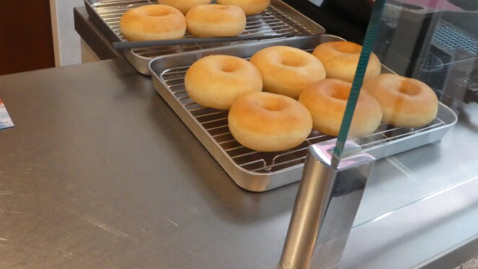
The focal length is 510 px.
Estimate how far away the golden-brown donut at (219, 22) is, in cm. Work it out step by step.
Edges: (185, 20), (246, 20)
Actual size ≈ 8.3 cm
Size in the image = 246 - 185 = 61 px
Depth = focal length · actual size / size in the image = 510 · 8.3 / 61 = 69.4 cm
